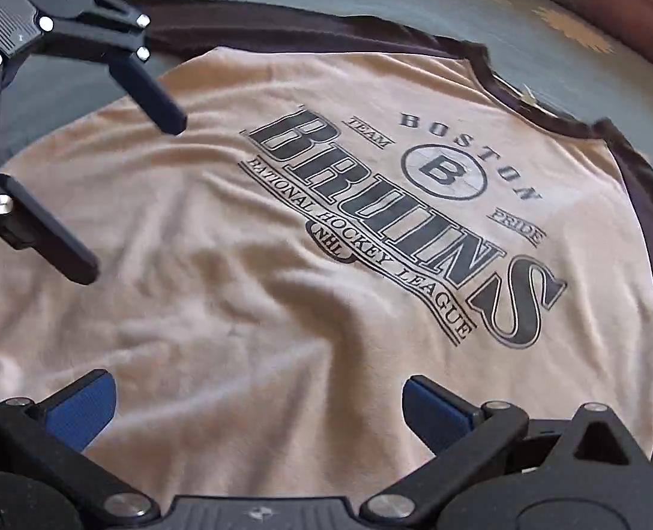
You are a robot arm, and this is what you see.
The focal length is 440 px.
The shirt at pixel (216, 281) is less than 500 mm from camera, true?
Yes.
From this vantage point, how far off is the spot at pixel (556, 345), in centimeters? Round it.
22
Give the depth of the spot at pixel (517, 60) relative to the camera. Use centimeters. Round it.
45
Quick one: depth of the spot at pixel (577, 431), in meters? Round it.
0.08
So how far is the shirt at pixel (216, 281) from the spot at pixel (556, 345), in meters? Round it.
0.19
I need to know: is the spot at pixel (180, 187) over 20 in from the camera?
No.
